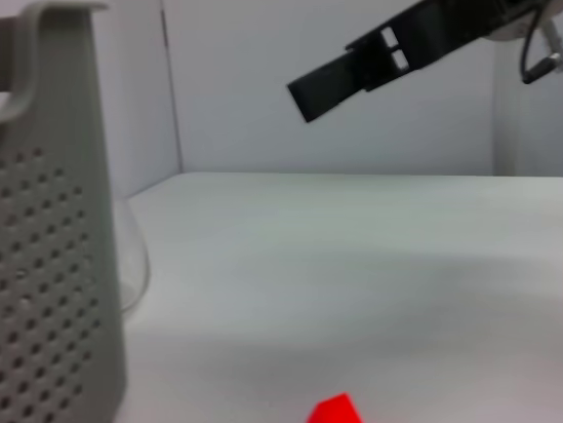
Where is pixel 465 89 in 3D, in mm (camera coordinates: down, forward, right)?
(-140, 728, 211)

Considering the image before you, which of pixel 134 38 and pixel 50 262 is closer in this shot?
pixel 50 262

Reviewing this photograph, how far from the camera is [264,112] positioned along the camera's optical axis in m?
0.80

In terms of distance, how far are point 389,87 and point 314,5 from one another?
13.1cm

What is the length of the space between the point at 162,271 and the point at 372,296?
6.83 inches

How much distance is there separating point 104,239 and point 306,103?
11.3 centimetres

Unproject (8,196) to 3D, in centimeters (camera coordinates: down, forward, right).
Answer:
(-0.5, 22.1, -9.6)

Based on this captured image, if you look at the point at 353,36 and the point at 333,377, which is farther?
the point at 353,36

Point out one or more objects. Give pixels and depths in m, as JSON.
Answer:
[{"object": "bin wall", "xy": [23, 221], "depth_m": 0.229}]

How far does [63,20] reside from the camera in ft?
0.79

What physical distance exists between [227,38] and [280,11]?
76 mm

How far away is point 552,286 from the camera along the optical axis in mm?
425

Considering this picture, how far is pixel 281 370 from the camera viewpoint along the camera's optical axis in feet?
1.14

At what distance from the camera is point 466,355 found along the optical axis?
1.143 feet

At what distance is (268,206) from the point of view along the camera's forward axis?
25.82 inches

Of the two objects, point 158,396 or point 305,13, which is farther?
point 305,13

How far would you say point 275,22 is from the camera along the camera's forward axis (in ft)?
2.50

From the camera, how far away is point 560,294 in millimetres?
414
